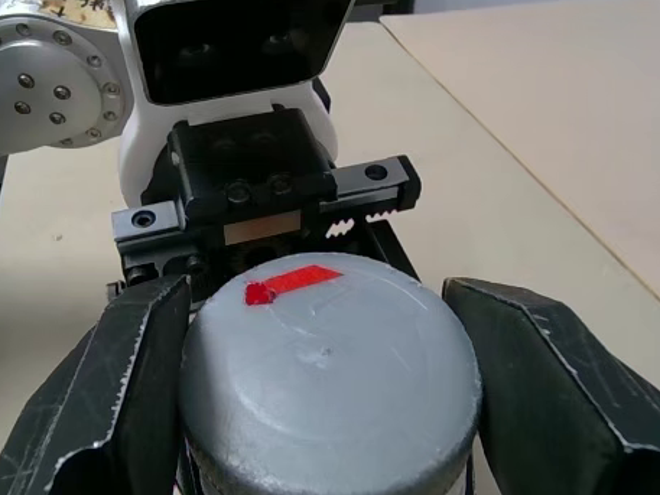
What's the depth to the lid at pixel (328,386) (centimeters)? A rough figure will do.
8 centimeters

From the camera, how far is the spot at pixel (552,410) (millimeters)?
70 millimeters

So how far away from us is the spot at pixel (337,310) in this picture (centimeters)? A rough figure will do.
9 centimeters

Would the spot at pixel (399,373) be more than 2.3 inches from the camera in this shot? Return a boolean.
True

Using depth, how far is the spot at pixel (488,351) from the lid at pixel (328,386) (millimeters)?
25 millimeters

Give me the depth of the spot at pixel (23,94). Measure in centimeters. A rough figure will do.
19 centimeters

